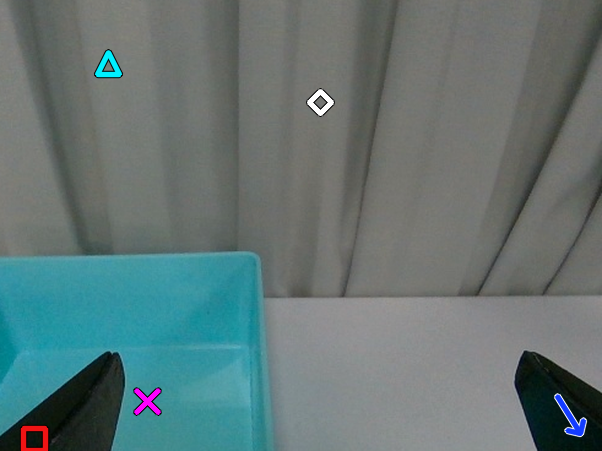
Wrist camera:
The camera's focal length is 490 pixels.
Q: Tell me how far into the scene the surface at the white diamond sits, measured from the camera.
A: Approx. 41.9 cm.
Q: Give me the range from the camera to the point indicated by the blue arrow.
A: Approx. 8.4 cm.
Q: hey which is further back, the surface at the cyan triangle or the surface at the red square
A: The surface at the cyan triangle.
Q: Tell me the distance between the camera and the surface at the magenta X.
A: Approx. 39.9 cm.
